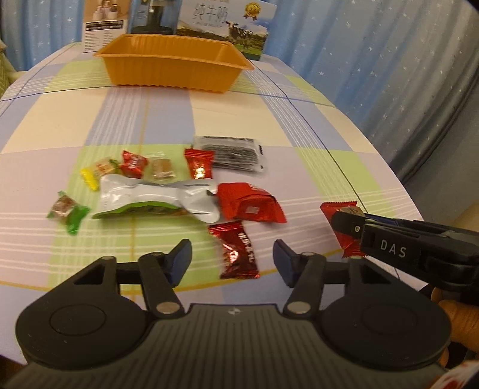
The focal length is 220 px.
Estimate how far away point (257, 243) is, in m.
0.203
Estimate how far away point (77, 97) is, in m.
0.287
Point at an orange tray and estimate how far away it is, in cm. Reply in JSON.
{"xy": [173, 64], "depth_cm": 30.8}
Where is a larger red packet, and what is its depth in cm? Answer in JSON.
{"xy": [250, 203], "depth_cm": 20.6}
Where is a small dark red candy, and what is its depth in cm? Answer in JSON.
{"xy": [235, 251], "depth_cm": 17.4}
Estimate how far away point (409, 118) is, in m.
0.817
